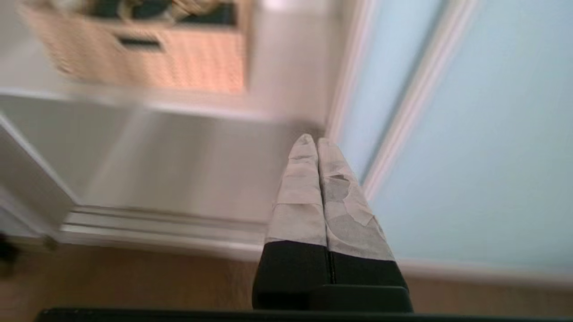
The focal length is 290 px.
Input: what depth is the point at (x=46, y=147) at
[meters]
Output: It's about 0.776 meters away.
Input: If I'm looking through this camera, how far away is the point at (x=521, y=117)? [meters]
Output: Estimated at 0.463 meters.
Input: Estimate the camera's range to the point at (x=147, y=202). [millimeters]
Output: That's 945 millimeters.
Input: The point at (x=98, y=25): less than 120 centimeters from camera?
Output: yes
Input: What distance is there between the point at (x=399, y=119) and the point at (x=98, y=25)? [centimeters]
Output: It comes to 56.1 centimeters.
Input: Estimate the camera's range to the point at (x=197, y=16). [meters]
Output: The camera is 0.697 meters from the point at (x=197, y=16).
